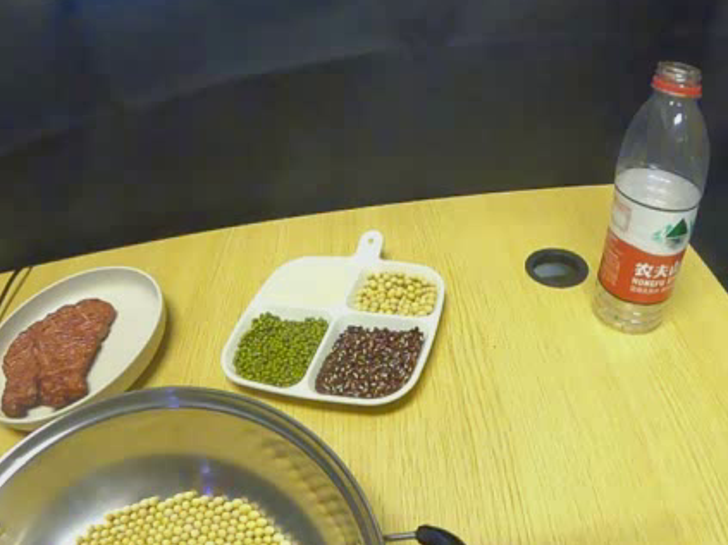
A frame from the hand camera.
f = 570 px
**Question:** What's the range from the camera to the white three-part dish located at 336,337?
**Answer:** It's roughly 41.4cm from the lens.

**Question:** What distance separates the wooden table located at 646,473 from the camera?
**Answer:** I'd estimate 28.7cm.

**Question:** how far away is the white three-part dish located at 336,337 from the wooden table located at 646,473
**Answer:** approx 24.8cm

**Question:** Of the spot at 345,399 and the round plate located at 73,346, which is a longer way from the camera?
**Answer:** Looks like the round plate located at 73,346.

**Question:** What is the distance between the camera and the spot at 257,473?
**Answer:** Depth: 30.0cm.

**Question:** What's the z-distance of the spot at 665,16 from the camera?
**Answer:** Somewhere near 45.5cm.

